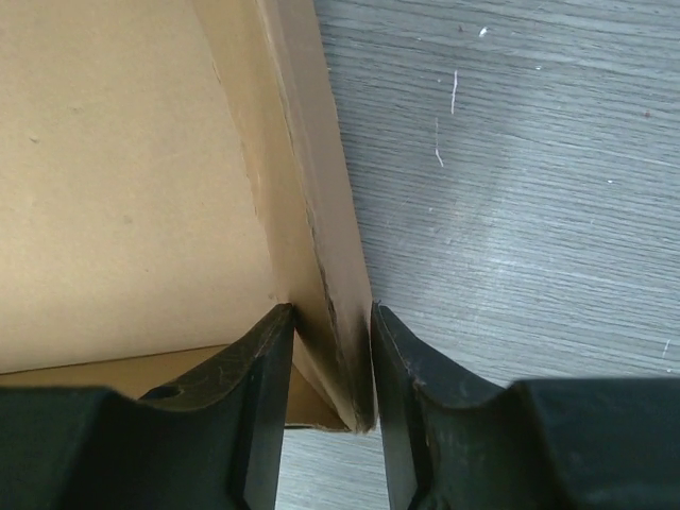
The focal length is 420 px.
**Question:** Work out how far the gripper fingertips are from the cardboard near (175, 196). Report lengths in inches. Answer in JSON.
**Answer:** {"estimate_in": 3.4}

